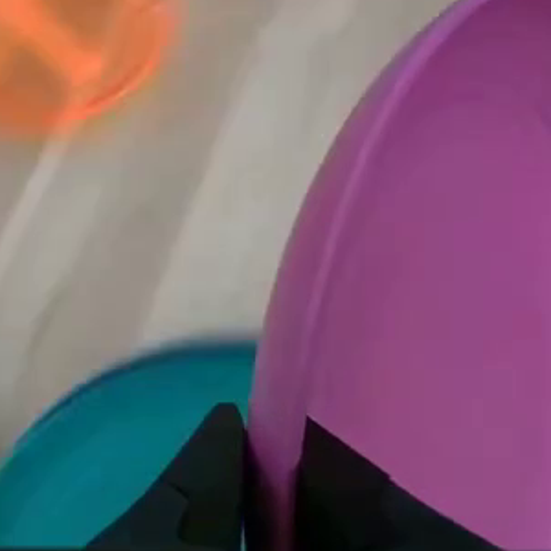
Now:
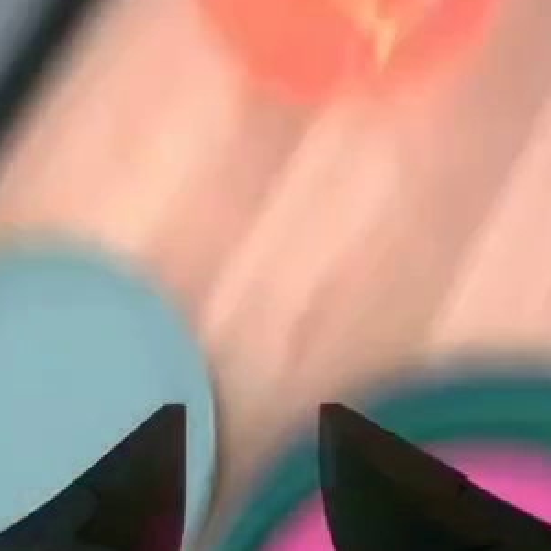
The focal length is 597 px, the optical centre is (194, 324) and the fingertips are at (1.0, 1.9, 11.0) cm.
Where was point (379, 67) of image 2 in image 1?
[87, 98]
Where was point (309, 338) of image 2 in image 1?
[40, 339]
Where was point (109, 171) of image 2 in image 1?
out of view
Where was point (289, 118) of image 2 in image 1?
[18, 153]
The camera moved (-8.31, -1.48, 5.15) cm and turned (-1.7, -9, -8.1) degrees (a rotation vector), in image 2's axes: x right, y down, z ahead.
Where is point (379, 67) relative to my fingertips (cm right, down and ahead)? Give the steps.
In image 1: (87, 98)
Lens distortion: small
With the camera's turn undone = (87, 98) rotated by (1.7, 9, 8.1) degrees = (215, 74)
Parallax in x = 215 - 379 = -164 px
Pixels from centre = 215 - 194 = 21 px
Depth = (focal length * move right - pixels from centre * move ahead) / parallax = (597 * (-8.31) - 21 * 5.15) / (-164) = (-4961.07 - 108.15) / (-164) = -5069.22 / (-164) = 30.9 cm
Right of the camera ~ 9.7 cm
Down from the camera ~ -13.4 cm
Offset = (right, down, depth) - fingertips = (9.7, -13.4, 30.9) - (1.0, 1.9, 11.0) = (8.7, -15.3, 19.9) cm
Would the fingertips close on that exact spot? no
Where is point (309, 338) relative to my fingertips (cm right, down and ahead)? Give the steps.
In image 1: (40, 339)
Lens distortion: small
With the camera's turn undone = (40, 339) rotated by (1.7, 9, 8.1) degrees = (137, 306)
Parallax in x = 137 - 309 = -172 px
Pixels from centre = 137 - 194 = -57 px
Depth = (focal length * move right - pixels from centre * move ahead) / parallax = (597 * (-8.31) - (-57) * 5.15) / (-172) = (-4961.07 - (-293.55)) / (-172) = -4667.52 / (-172) = 27.1 cm
Right of the camera = (x - centre x) * depth / focal length = (309 - 194) * 27.1 / 597 = 5.2 cm
Down from the camera = (y - centre y) * depth / focal length = (338 - 324) * 27.1 / 597 = 0.6 cm
Offset = (right, down, depth) - fingertips = (5.2, 0.6, 27.1) - (1.0, 1.9, 11.0) = (4.2, -1.3, 16.1) cm
Would the fingertips close on that exact spot? no
